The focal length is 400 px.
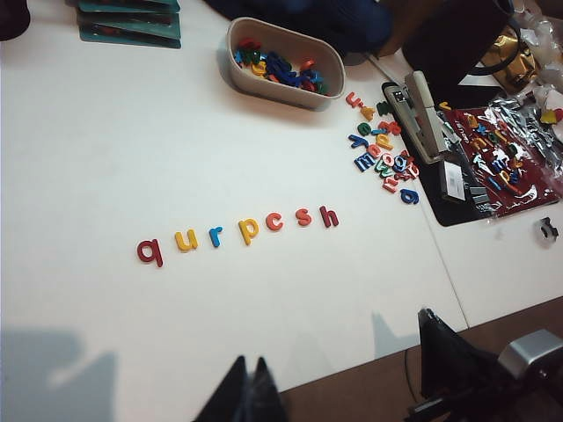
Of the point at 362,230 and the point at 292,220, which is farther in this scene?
the point at 362,230

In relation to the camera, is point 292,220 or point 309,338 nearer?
point 309,338

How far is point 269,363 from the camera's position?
456mm

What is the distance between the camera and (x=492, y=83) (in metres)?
0.893

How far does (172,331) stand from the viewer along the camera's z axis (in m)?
0.428

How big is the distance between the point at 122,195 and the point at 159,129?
105 millimetres

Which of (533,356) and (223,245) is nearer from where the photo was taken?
(533,356)

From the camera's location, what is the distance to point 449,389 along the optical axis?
15.06 inches

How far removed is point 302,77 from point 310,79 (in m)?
0.016

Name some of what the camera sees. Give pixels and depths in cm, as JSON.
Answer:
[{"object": "stapler", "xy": [422, 114], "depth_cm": 68.3}, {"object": "beige bowl", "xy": [281, 61], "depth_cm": 63.7}]

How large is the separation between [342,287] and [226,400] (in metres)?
0.467

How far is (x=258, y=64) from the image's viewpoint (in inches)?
24.17

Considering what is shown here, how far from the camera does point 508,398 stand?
367mm

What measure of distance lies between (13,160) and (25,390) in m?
0.234

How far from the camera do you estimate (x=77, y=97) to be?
48.6 centimetres

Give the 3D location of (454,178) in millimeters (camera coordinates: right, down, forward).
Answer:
(285, -57, 692)

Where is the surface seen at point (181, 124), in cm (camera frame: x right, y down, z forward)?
(-14.2, -11.7, 53.0)

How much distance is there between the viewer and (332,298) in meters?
0.522
